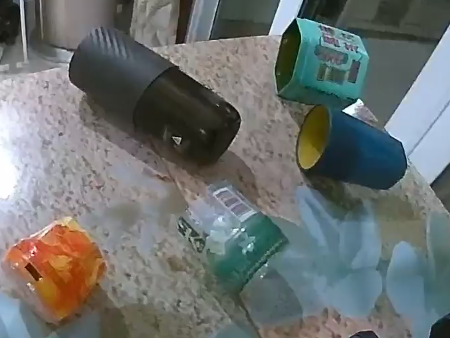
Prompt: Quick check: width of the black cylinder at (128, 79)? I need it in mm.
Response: 76 millimeters.

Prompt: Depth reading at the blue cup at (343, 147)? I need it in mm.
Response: 393 millimeters.

